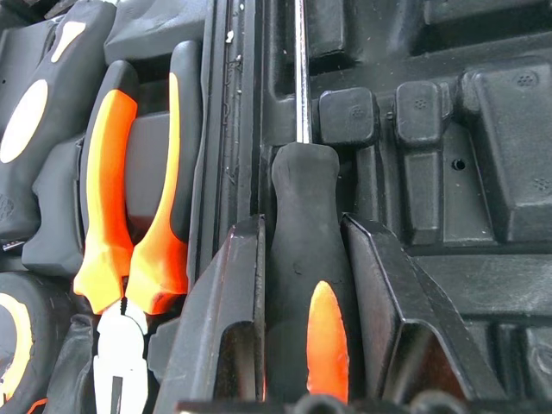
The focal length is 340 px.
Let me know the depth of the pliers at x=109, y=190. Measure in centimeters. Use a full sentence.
Measured from the camera, the pliers at x=109, y=190 is 13.2 cm away.
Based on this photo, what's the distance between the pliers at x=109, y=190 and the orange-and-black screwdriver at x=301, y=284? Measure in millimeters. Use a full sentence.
The segment joining the pliers at x=109, y=190 and the orange-and-black screwdriver at x=301, y=284 has a length of 93 mm.
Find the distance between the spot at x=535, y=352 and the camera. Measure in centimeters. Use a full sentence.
The estimated depth of the spot at x=535, y=352 from the camera is 8.3 cm.
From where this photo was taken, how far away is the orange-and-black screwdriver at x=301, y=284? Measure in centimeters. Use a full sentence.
The distance between the lens and the orange-and-black screwdriver at x=301, y=284 is 7.6 cm.
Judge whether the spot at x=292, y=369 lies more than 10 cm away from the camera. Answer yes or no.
no
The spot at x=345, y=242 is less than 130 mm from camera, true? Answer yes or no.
yes
